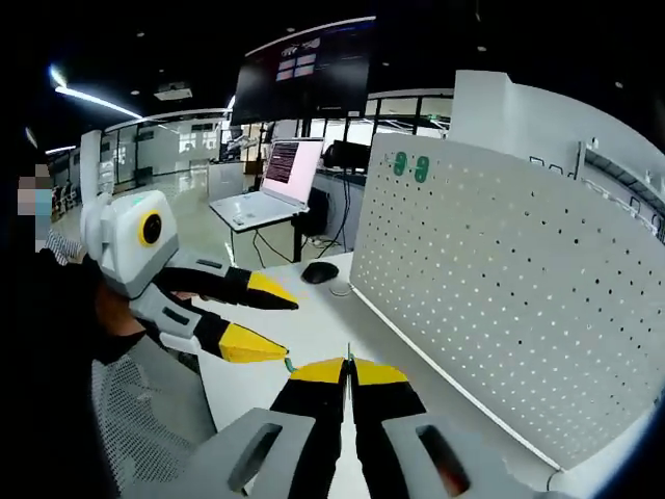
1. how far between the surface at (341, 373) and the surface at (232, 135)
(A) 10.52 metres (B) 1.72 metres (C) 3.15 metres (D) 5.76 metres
D
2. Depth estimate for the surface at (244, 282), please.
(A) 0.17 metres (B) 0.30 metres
A
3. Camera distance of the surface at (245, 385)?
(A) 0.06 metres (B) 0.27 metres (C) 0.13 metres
B
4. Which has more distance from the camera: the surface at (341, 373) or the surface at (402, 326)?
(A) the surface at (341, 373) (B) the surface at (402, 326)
B
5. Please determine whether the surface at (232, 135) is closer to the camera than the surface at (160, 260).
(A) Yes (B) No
B
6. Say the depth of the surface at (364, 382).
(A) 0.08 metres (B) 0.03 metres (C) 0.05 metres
A
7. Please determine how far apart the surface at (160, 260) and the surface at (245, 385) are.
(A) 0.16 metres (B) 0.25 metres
B
